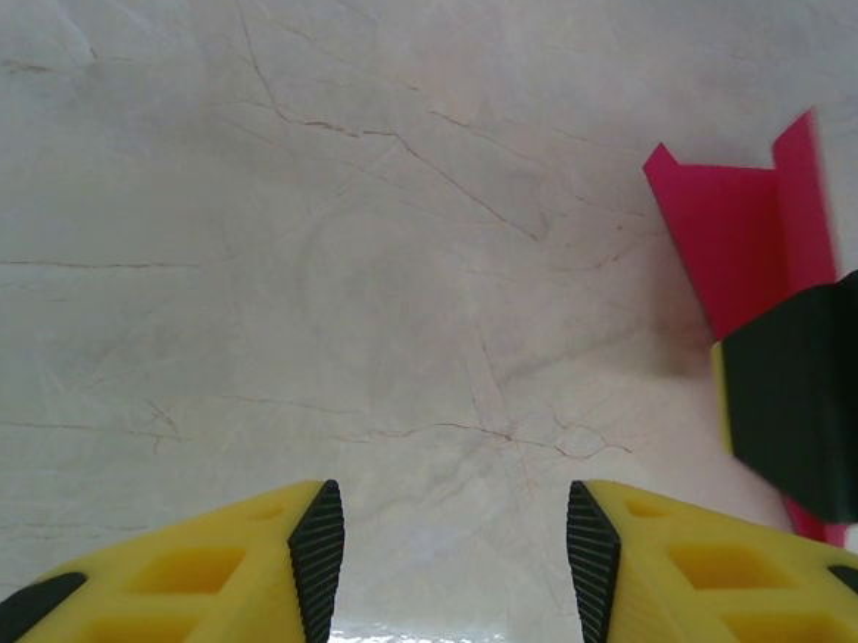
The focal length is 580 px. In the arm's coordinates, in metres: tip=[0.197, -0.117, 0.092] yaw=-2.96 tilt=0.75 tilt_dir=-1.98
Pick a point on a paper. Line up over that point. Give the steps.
Paper: at (742, 233)
Going straight down, the gripper lands at: (323, 454)
Offset right in the image ~ 0.174 m
Offset up in the image ~ 0.080 m
Image right, in the arm's axes = (cos(yaw), sin(yaw)) = (cos(-2.96), sin(-2.96)) = (-0.984, -0.181)
Image up, in the arm's axes = (-sin(yaw), cos(yaw)) = (0.181, -0.984)
Move = offset right * image right + offset up * image up = 0.174 * (-0.984, -0.181) + 0.080 * (0.181, -0.984) = (-0.157, -0.110) m
Target = tip + move = (0.197, -0.117) + (-0.157, -0.110) = (0.040, -0.227) m
Length of the move = sqrt((-0.157)**2 + (-0.110)**2) = 0.192 m
Already lined up (within 0.02 m)? 0.192 >= 0.02, so no
